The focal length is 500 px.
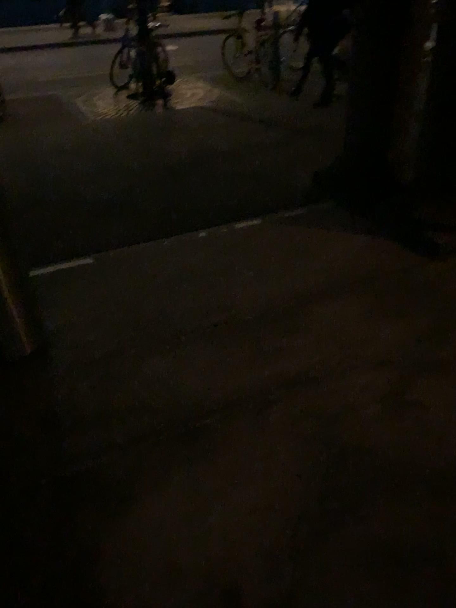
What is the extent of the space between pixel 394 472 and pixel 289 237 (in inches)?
65.9

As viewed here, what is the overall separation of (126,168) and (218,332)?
299 centimetres

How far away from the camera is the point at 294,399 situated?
1897mm

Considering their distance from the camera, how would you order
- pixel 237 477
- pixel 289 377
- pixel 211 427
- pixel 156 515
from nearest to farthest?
pixel 156 515 < pixel 237 477 < pixel 211 427 < pixel 289 377

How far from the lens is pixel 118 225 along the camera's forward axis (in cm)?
362

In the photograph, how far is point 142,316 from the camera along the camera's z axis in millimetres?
2377

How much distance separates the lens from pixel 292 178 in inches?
172

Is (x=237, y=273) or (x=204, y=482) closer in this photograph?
(x=204, y=482)

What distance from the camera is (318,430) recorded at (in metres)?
1.77

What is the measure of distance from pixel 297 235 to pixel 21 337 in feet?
5.52

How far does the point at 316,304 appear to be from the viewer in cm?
239

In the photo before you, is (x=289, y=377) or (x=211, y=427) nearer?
(x=211, y=427)

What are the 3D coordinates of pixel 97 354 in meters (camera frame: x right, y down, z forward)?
(-0.56, 0.24, 2.16)

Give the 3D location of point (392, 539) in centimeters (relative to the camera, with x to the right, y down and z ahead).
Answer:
(47, 69, 143)

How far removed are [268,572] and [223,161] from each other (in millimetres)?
4045

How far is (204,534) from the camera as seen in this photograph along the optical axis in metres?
1.46

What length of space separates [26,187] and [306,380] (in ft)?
11.1

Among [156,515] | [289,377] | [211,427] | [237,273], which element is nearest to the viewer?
[156,515]

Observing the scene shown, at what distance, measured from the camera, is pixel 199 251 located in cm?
289

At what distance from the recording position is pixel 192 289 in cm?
255

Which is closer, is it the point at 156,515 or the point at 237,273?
the point at 156,515

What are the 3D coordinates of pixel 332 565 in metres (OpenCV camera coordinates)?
(0.29, 0.73, 1.37)

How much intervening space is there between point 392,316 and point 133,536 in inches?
57.4
